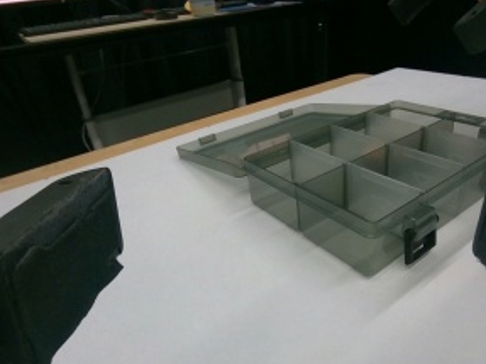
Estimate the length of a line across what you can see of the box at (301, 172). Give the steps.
Physical size: about 27.6 cm
Edge pixels: (176, 149), (471, 205)
Size in pixels = sqrt((471 - 176)^2 + (205 - 149)^2) = 300 px
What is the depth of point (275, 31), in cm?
157.6
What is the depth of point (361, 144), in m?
0.308
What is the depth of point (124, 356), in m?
0.184
